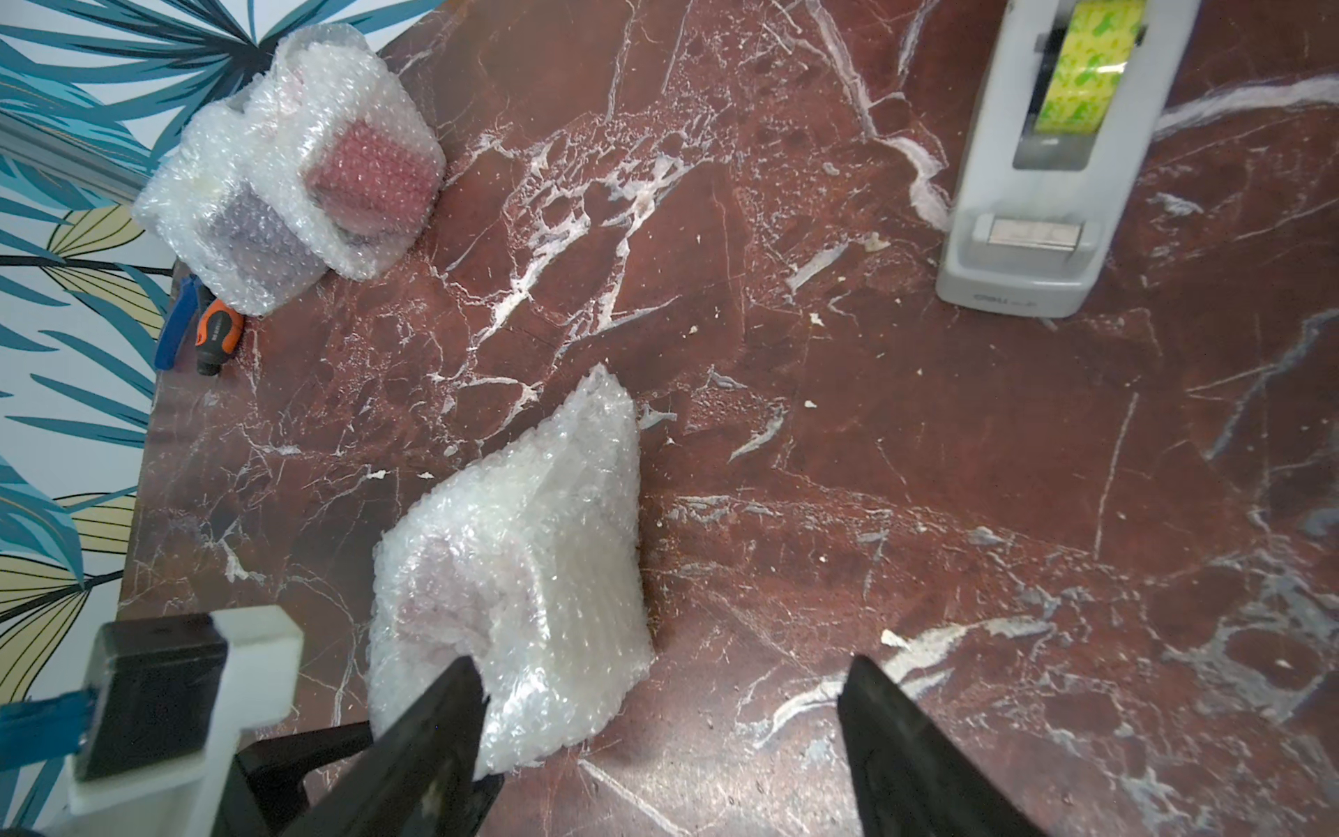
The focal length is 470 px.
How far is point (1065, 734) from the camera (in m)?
0.172
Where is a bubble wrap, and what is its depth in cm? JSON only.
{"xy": [509, 582], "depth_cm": 19.0}
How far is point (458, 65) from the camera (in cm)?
40.6
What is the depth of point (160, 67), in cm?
48.9
